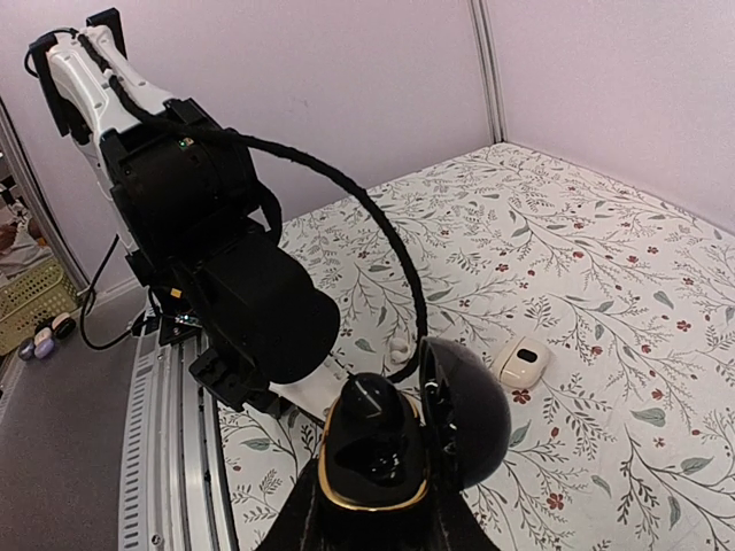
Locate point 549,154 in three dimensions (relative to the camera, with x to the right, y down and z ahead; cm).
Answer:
(38.9, -25.6, 75.4)

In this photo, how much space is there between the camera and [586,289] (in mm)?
403

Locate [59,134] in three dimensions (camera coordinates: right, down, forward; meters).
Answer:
(-0.593, -0.266, 0.555)

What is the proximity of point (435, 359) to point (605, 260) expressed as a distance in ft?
1.444

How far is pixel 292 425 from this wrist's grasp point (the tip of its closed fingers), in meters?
0.289

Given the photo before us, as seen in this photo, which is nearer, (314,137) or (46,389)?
(46,389)

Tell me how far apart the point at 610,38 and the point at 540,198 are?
31.1 centimetres

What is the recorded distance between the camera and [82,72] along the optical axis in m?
0.211

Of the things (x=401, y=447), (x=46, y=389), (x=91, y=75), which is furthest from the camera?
(x=46, y=389)

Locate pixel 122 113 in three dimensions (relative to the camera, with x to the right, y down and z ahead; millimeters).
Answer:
(-154, -100, 198)

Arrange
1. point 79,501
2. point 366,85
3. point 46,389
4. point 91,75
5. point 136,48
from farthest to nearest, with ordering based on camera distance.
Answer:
point 366,85
point 136,48
point 46,389
point 79,501
point 91,75

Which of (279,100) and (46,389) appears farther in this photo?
(279,100)

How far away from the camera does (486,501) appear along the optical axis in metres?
0.252

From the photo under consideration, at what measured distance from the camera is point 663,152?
488mm

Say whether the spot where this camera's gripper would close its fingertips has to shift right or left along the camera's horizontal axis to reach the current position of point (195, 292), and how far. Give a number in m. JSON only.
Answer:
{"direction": "left", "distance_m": 0.103}

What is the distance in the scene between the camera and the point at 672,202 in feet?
1.656

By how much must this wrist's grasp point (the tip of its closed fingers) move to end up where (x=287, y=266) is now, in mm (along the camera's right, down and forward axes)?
(-42, -56, 99)

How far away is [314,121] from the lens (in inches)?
29.41

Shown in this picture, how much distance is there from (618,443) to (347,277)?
0.396 metres

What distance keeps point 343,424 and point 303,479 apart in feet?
0.055

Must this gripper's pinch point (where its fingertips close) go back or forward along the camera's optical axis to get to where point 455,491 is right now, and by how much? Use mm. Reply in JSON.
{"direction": "back", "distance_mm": 18}

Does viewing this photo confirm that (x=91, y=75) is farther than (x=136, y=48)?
No

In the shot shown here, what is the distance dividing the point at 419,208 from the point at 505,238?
0.600 feet

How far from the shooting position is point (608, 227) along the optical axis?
1.589ft

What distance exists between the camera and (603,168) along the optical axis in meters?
0.629

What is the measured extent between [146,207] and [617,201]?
0.627 metres

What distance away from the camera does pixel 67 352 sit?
564 millimetres
